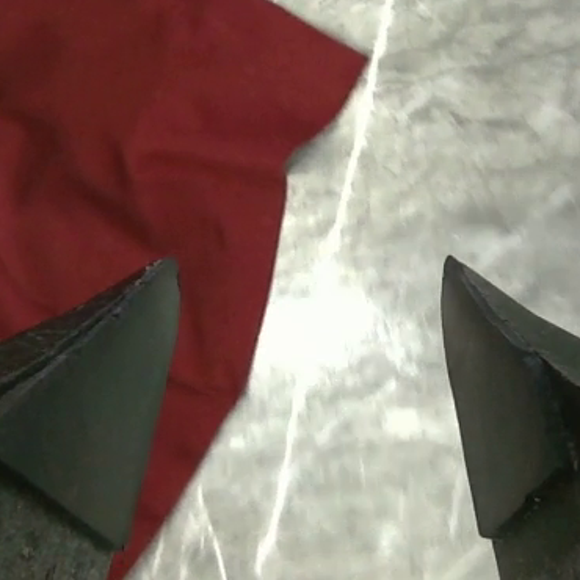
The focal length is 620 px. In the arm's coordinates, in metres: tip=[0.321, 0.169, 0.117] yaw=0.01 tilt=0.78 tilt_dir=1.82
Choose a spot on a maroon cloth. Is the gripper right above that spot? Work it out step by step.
Maroon cloth: pixel (39, 137)
Going straight down, the gripper lands at: (378, 215)
Error right in the picture ≈ -0.138 m
Error up in the picture ≈ 0.031 m
Picture right, in the arm's axes = (cos(yaw), sin(yaw)) = (cos(0.01), sin(0.01)) = (1.000, 0.010)
Picture up, in the arm's axes = (-sin(yaw), cos(yaw)) = (-0.010, 1.000)
Move = error right * picture right + error up * picture up = -0.138 * (1.000, 0.010) + 0.031 * (-0.010, 1.000) = (-0.138, 0.030) m
Target = tip + move = (0.321, 0.169) + (-0.138, 0.030) = (0.183, 0.199) m
Distance to move = sqrt((-0.138)^2 + 0.030^2) = 0.141 m
Lined up (within 0.02 m)? 0.141 >= 0.02, so no
